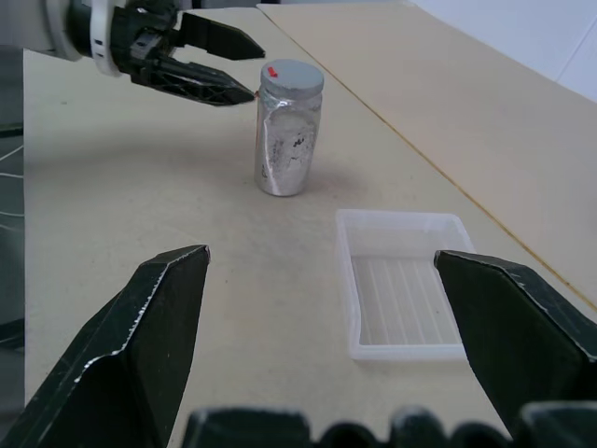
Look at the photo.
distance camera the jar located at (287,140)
30.3 centimetres.

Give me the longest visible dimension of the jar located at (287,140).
11.4 centimetres.

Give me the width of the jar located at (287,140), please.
5.1 centimetres.

